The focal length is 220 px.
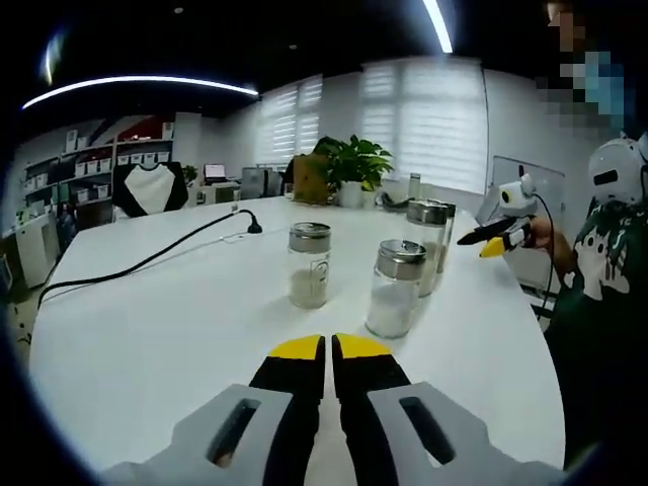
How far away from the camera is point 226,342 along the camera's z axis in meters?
0.16

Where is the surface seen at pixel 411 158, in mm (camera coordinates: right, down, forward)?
(958, -976, 2277)

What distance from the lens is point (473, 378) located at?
12.3 cm

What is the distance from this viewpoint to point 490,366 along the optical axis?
13.1 centimetres

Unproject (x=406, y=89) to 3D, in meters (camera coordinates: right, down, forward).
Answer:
(0.942, -1.882, 2.049)

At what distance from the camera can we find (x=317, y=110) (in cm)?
286.1

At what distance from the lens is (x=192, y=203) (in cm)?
224.7

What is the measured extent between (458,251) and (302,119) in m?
3.35

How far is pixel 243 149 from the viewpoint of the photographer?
4.00 m

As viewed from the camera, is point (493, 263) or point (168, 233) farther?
point (168, 233)

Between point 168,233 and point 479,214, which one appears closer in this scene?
point 168,233

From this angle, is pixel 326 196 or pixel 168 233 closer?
pixel 168 233

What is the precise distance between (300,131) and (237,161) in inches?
74.41

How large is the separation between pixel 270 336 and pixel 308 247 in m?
0.09

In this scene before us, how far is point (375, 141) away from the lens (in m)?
2.48

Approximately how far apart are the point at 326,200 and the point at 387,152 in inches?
15.16

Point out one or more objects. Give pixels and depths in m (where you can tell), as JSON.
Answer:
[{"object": "potted plant", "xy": [354, 162], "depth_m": 0.955}, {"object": "black cable", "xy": [142, 261]}]

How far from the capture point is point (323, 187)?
3.325ft
